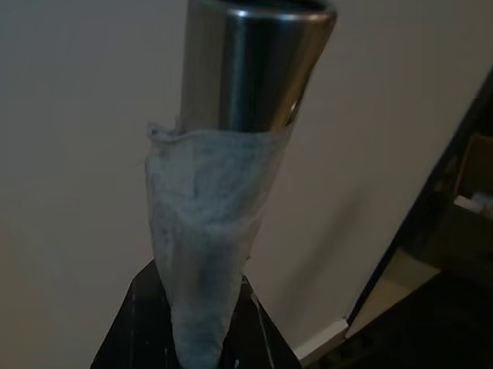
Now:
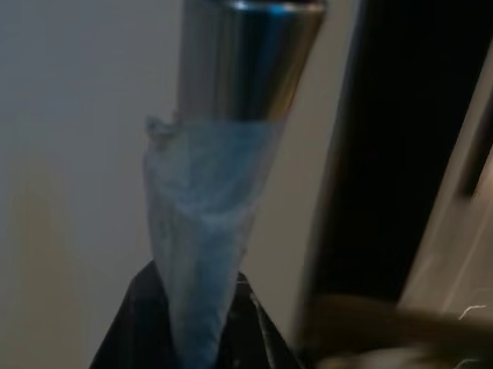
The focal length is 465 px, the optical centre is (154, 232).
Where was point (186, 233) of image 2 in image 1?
moved
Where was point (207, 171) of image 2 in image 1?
moved
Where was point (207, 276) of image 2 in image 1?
moved
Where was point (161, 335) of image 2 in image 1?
on the gripper
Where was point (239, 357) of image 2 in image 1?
on the gripper
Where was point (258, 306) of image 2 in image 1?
on the gripper
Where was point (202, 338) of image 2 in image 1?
on the gripper
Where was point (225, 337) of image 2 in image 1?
on the gripper
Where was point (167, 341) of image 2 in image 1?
on the gripper
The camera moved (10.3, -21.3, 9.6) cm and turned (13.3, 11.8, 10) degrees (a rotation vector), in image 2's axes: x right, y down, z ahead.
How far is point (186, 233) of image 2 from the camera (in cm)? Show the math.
Match in image 1: it moved, so can't triangulate
Estimated depth: about 6.4 cm
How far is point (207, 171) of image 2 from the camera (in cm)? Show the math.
Match in image 1: it moved, so can't triangulate
Estimated depth: about 6.2 cm
